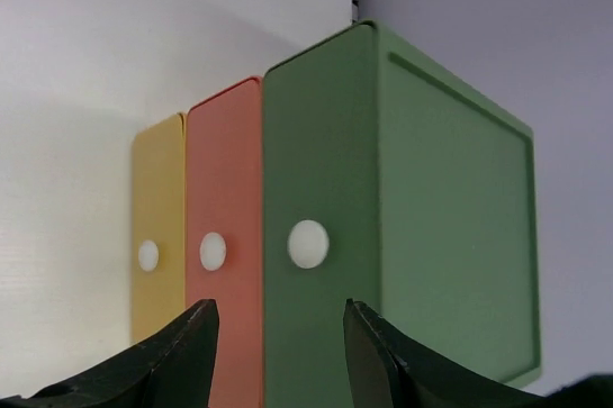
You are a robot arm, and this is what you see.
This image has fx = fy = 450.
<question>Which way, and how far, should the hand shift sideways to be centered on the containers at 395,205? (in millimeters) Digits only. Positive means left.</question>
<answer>-49</answer>
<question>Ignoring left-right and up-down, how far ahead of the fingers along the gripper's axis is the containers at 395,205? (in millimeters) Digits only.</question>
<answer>54</answer>
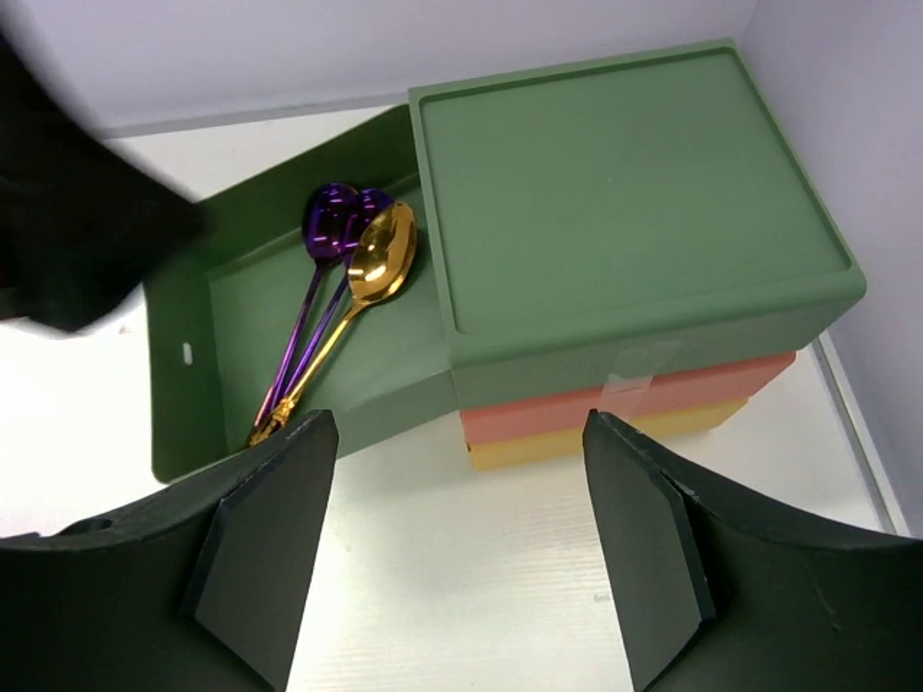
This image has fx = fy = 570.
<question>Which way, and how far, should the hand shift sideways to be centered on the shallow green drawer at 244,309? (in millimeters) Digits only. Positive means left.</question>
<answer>147</answer>
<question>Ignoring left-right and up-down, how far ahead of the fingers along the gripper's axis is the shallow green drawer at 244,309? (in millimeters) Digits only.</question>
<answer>191</answer>
